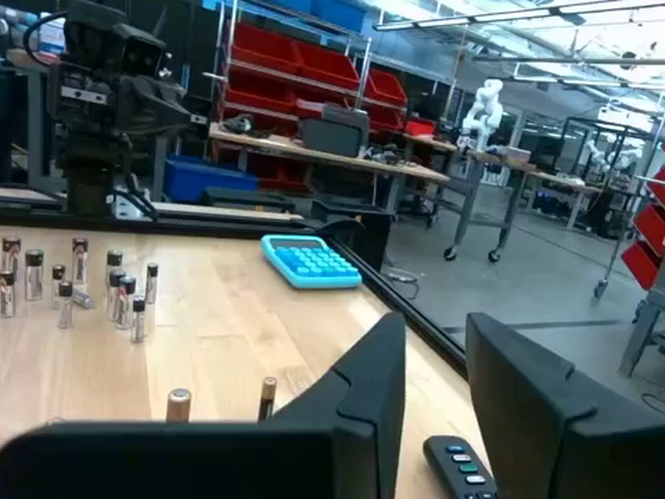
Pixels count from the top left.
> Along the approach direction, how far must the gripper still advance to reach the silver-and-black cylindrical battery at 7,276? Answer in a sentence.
Along the tool axis, the silver-and-black cylindrical battery at 7,276 sits beyond the tool tip by 10.3 inches.
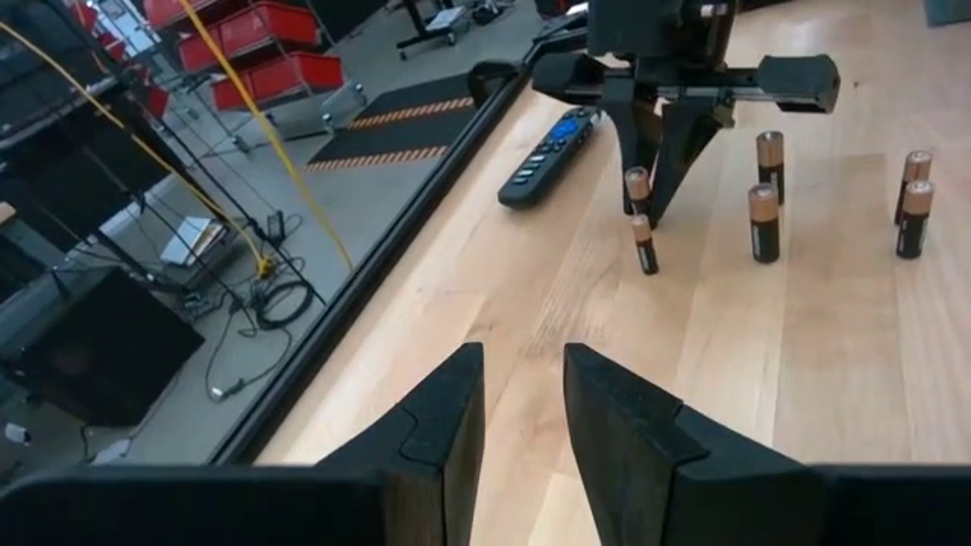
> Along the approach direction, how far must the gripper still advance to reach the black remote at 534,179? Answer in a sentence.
Along the tool axis, the black remote at 534,179 sits beyond the tool tip by 12.4 inches.
